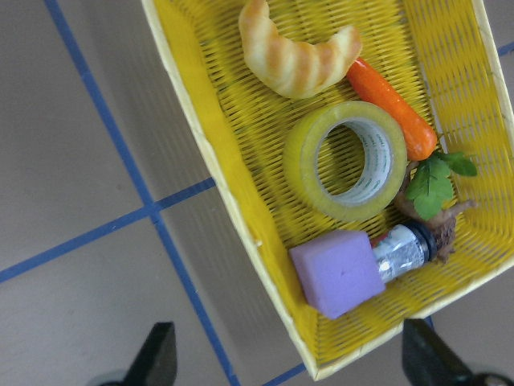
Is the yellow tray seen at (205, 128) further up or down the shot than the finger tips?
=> up
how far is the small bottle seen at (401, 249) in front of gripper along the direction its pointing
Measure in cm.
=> ~18.9 cm
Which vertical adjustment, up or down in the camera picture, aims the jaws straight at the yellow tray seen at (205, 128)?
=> up
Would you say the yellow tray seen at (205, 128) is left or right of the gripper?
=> left
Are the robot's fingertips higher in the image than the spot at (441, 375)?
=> yes
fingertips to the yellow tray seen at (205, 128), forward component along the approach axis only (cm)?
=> ~10.8 cm
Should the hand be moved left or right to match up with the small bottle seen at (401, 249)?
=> right
